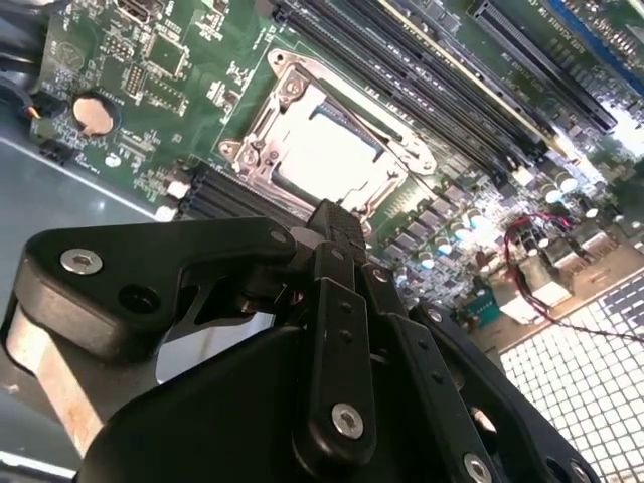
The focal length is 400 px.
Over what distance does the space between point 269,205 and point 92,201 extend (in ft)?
0.326

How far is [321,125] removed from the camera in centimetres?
19.7

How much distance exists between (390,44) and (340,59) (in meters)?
0.023

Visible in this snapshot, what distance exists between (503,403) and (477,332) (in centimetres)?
20.2

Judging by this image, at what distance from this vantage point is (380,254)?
257mm

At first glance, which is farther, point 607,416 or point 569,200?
point 569,200

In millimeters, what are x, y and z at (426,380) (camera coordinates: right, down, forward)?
(20, 27, 77)

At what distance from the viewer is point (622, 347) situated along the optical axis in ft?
0.648

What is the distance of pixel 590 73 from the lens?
180 millimetres

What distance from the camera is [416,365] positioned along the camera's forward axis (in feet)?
0.266

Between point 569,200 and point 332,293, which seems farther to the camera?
point 569,200

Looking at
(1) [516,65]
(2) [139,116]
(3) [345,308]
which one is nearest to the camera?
(3) [345,308]

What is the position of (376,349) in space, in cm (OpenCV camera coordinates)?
(1.3, 2.6, 9.6)

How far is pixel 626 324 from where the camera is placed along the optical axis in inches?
7.93

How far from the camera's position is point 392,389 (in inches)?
3.23

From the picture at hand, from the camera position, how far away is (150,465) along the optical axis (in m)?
0.051

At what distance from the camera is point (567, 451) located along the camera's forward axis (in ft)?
0.269

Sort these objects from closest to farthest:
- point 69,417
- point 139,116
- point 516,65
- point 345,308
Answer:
point 69,417 < point 345,308 < point 516,65 < point 139,116

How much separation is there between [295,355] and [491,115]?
165 millimetres

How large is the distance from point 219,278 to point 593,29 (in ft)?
0.548

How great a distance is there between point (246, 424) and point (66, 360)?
3.1 centimetres

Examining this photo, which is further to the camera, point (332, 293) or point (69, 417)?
point (332, 293)

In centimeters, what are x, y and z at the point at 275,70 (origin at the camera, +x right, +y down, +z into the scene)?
(-2.2, -8.1, 18.8)
